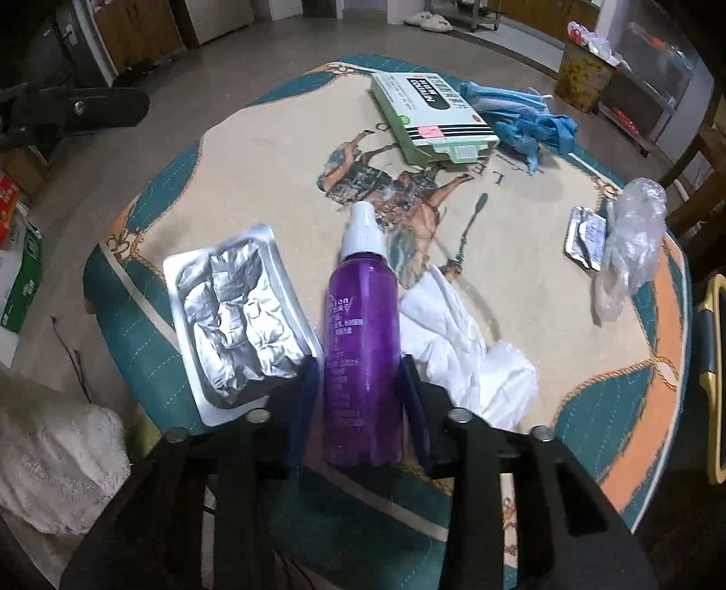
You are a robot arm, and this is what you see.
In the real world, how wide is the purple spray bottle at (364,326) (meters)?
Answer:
0.032
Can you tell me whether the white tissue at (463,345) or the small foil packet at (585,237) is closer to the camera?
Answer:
white tissue
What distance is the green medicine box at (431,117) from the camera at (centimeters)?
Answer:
17.5
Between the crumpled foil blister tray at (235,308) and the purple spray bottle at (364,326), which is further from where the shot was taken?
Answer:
crumpled foil blister tray
